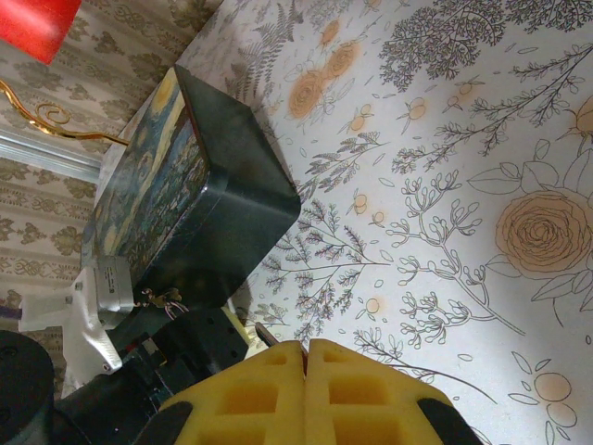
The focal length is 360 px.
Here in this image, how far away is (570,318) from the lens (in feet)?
0.485

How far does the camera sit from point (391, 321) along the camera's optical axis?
206mm

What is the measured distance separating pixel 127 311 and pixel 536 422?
0.233 metres

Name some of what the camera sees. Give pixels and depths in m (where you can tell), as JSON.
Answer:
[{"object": "box", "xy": [213, 204], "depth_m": 0.238}, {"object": "key", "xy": [267, 334]}]

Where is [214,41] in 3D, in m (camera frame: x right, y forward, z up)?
(-0.117, 0.498, 0.250)

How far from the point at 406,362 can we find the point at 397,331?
0.056 feet

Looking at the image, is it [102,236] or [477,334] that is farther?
[102,236]

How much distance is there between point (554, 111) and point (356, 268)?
13.4cm

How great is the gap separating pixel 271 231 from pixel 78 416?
0.165m

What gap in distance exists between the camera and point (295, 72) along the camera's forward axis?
336 millimetres

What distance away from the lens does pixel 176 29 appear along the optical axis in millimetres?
565

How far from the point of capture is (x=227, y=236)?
0.266 m

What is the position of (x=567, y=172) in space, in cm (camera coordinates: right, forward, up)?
(12.0, 16.0, 2.2)

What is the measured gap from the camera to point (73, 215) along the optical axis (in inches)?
32.19

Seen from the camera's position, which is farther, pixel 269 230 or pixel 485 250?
pixel 269 230

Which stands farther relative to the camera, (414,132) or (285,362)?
(414,132)

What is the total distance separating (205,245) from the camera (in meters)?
0.263

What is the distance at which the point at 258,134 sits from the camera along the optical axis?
331mm
